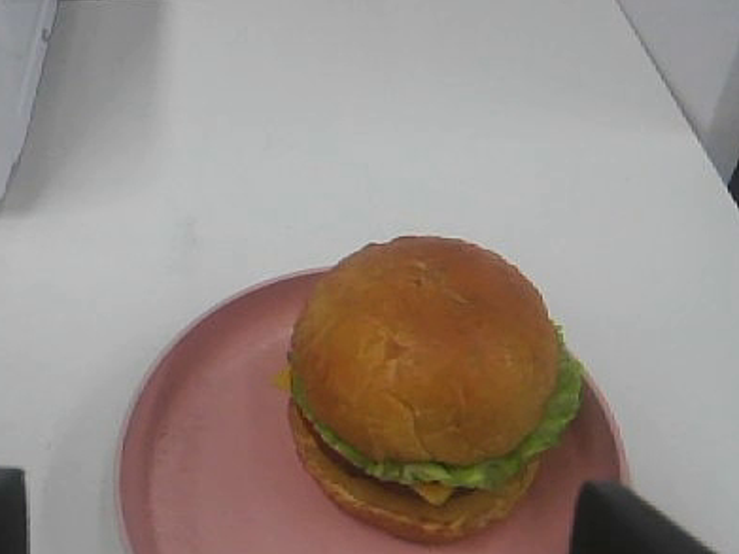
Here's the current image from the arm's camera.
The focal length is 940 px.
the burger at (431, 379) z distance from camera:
0.31 m
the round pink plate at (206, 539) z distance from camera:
0.36 m
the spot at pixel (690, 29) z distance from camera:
0.58 m
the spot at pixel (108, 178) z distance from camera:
0.54 m
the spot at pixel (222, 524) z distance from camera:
0.36 m
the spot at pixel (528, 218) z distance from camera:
0.51 m
